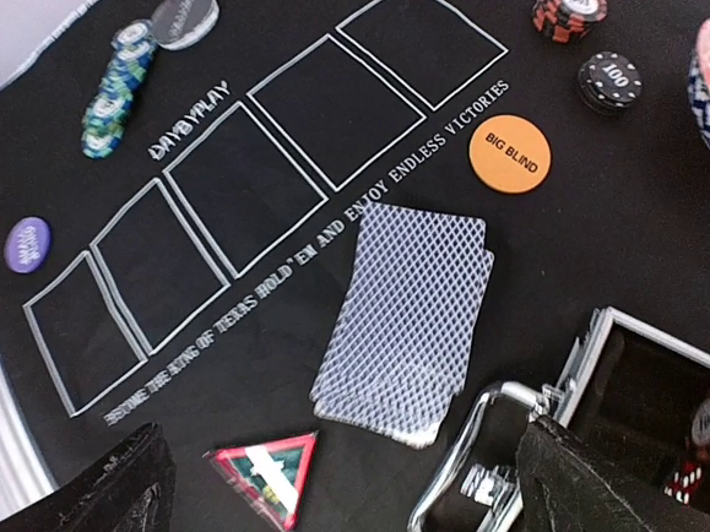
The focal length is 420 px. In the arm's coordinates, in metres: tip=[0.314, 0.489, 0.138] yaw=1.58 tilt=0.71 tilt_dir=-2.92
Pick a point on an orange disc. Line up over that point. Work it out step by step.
Orange disc: at (508, 148)
Going straight down, the gripper lands at: (383, 397)
Offset right in the image ~ 0.077 m
Offset up in the image ~ 0.130 m
Image right, in the arm's axes = (cos(yaw), sin(yaw)) = (cos(1.58), sin(1.58)) = (-0.009, 1.000)
Image up, in the arm's axes = (-sin(yaw), cos(yaw)) = (-1.000, -0.009)
Move = offset right * image right + offset up * image up = 0.077 * (-0.009, 1.000) + 0.130 * (-1.000, -0.009) = (-0.131, 0.076) m
Target = tip + move = (0.314, 0.489) + (-0.131, 0.076) = (0.183, 0.565) m
Length of the move = sqrt((-0.131)**2 + 0.076**2) = 0.151 m
Already lined up (within 0.02 m)? 0.151 >= 0.02, so no
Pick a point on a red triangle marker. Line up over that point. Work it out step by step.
Red triangle marker: at (269, 471)
Going straight down, the gripper lands at: (383, 397)
Offset right in the image ~ -0.066 m
Offset up in the image ~ -0.047 m
Image right, in the arm's axes = (cos(yaw), sin(yaw)) = (cos(1.58), sin(1.58)) = (-0.009, 1.000)
Image up, in the arm's axes = (-sin(yaw), cos(yaw)) = (-1.000, -0.009)
Move = offset right * image right + offset up * image up = -0.066 * (-0.009, 1.000) + (-0.047) * (-1.000, -0.009) = (0.048, -0.066) m
Target = tip + move = (0.314, 0.489) + (0.048, -0.066) = (0.362, 0.423) m
Length of the move = sqrt(0.048**2 + (-0.066)**2) = 0.082 m
Already lined up (within 0.02 m)? 0.082 >= 0.02, so no
